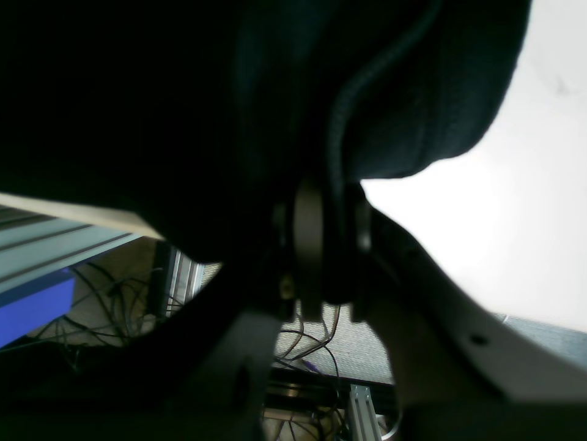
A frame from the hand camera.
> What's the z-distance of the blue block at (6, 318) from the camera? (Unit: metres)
~0.318 m
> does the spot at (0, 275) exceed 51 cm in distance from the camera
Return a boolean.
false
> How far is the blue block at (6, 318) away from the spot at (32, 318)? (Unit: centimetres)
~2.6 cm
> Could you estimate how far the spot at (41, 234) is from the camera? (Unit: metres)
~0.346 m
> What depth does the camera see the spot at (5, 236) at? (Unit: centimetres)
~31.0 cm
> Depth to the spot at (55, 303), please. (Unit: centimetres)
~36.4 cm
